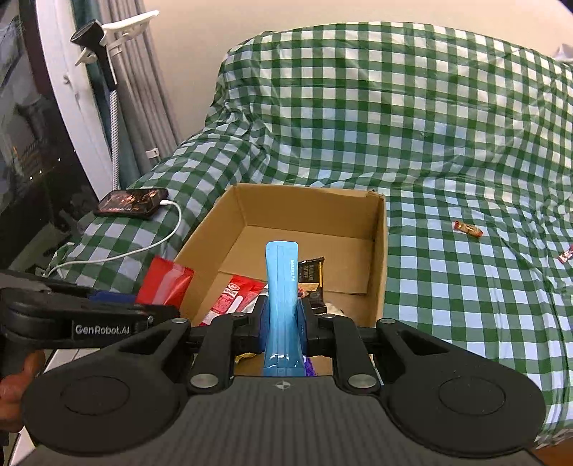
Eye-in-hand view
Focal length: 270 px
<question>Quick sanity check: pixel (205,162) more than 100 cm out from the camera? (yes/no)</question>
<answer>No</answer>
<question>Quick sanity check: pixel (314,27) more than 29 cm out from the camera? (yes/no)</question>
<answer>Yes</answer>
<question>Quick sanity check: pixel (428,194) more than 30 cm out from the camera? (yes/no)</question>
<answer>Yes</answer>
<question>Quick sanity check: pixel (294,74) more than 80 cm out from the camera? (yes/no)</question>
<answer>No</answer>
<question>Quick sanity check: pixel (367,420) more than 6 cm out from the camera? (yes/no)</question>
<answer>No</answer>
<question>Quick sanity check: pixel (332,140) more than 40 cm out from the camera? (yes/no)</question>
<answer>Yes</answer>
